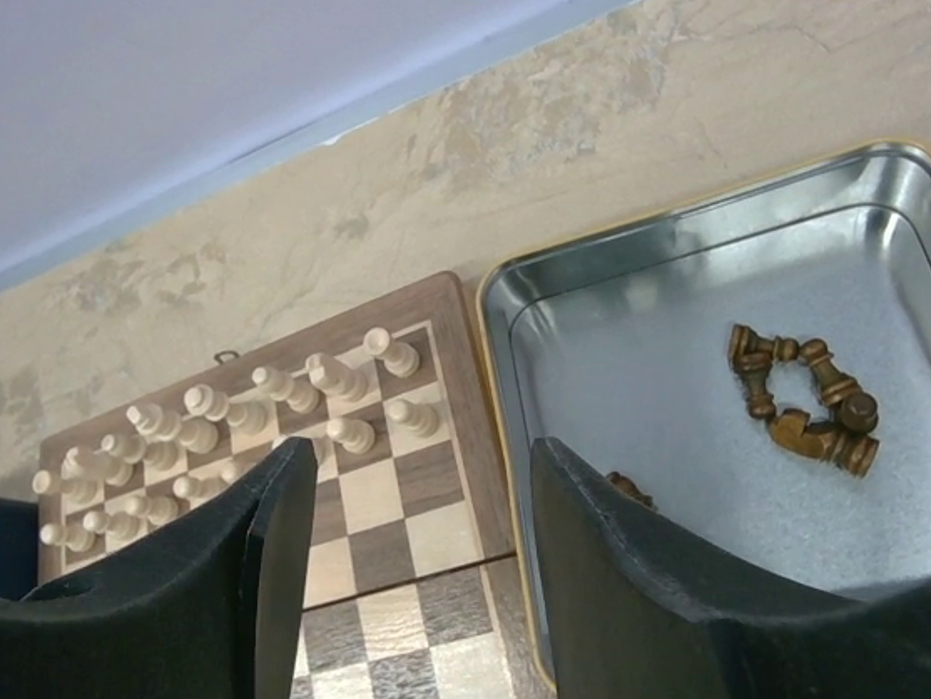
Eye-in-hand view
How far is it, along the gripper's heading, from the fingertips to the silver metal tray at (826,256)?
A) 427 mm
B) 258 mm
C) 705 mm
D) 156 mm
-> D
In which direction and by how much should the end effector translate sideways to align with the silver metal tray?
A) right by 175 mm
B) left by 175 mm
-> A
